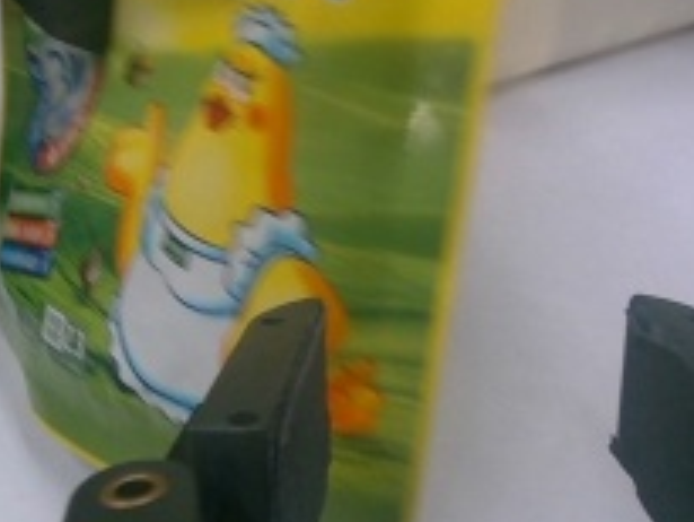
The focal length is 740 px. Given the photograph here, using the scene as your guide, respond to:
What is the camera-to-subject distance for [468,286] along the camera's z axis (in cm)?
22.0

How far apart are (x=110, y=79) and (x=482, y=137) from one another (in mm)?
149

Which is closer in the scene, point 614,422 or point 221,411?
point 221,411

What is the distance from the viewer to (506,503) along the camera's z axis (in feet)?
0.55

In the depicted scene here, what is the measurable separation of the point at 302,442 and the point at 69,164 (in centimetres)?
11.7

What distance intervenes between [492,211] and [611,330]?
6.0 cm

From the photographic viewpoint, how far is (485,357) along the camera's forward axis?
0.20 meters

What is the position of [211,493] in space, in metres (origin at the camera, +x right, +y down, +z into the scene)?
(-0.013, 0.023, 0.073)

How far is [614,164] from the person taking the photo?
0.26m

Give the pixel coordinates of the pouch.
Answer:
[242,150]

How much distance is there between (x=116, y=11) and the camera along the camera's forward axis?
163 millimetres

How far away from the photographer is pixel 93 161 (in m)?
0.17

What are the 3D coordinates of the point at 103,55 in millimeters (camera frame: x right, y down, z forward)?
(-52, -44, 167)

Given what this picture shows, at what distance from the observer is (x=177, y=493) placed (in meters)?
0.07

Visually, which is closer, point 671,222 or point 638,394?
point 638,394

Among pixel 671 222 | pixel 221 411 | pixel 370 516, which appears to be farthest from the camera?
pixel 671 222

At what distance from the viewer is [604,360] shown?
0.641 ft
